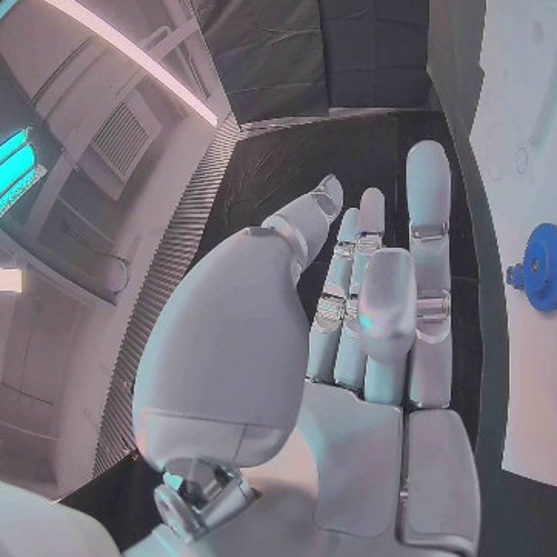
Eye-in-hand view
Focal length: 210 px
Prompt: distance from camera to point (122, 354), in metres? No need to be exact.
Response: 1.13

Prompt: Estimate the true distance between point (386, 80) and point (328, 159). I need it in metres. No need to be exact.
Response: 0.58

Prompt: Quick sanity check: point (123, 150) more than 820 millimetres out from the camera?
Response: yes

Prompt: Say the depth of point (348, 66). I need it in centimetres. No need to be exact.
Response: 93

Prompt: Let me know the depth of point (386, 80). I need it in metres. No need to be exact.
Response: 0.92

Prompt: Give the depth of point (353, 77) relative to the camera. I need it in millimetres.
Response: 975

